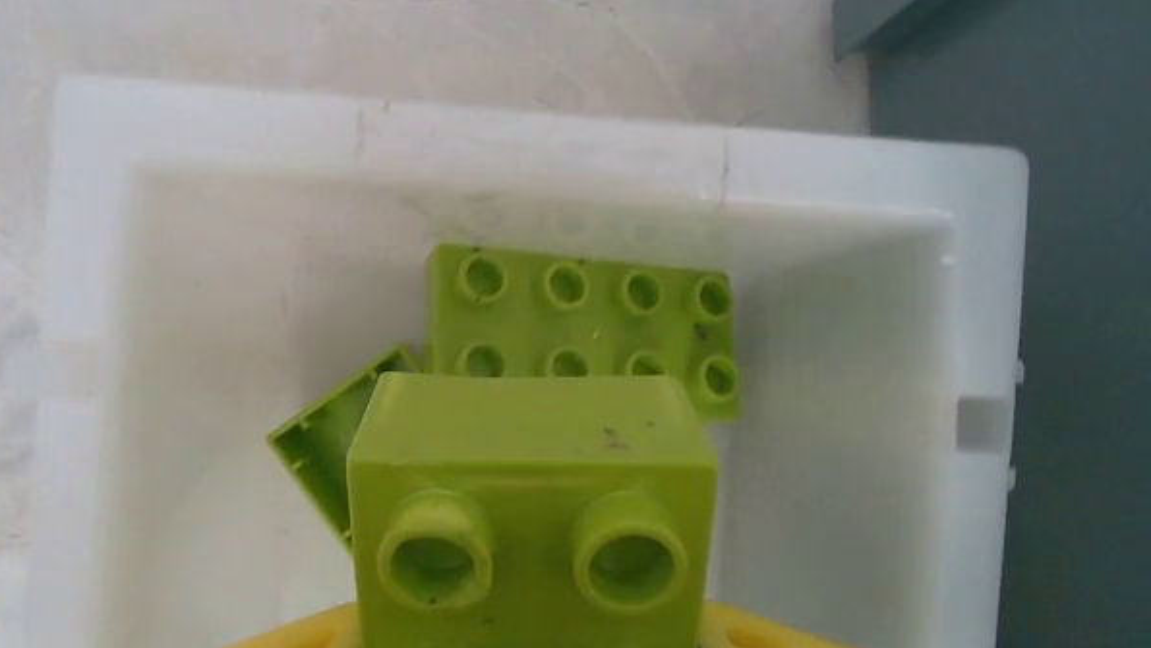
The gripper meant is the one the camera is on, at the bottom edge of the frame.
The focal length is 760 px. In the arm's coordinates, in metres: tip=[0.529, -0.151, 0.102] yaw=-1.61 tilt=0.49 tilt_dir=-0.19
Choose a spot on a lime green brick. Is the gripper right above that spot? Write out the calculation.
Lime green brick: at (532, 509)
Going straight down, the gripper lands at: (527, 643)
Error right in the picture ~ -0.002 m
Error up in the picture ~ 0.021 m
Picture right, in the arm's axes = (cos(yaw), sin(yaw)) = (cos(-1.61), sin(-1.61)) = (-0.039, -0.999)
Picture up, in the arm's axes = (-sin(yaw), cos(yaw)) = (0.999, -0.039)
Move = error right * picture right + error up * picture up = -0.002 * (-0.039, -0.999) + 0.021 * (0.999, -0.039) = (0.021, 0.001) m
Target = tip + move = (0.529, -0.151) + (0.021, 0.001) = (0.550, -0.150) m
Distance to move = sqrt(0.021**2 + 0.001**2) = 0.021 m
Lined up (within 0.02 m)? 0.021 >= 0.02, so no
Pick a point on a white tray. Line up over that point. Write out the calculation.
White tray: at (204, 107)
Going straight down, the gripper lands at: (527, 643)
Error right in the picture ~ -0.038 m
Error up in the picture ~ 0.066 m
Picture right, in the arm's axes = (cos(yaw), sin(yaw)) = (cos(-1.61), sin(-1.61)) = (-0.039, -0.999)
Picture up, in the arm's axes = (-sin(yaw), cos(yaw)) = (0.999, -0.039)
Move = error right * picture right + error up * picture up = -0.038 * (-0.039, -0.999) + 0.066 * (0.999, -0.039) = (0.067, 0.035) m
Target = tip + move = (0.529, -0.151) + (0.067, 0.035) = (0.596, -0.116) m
Distance to move = sqrt(0.067**2 + 0.035**2) = 0.076 m
Lined up before moving (within 0.02 m)? 0.076 >= 0.02, so no
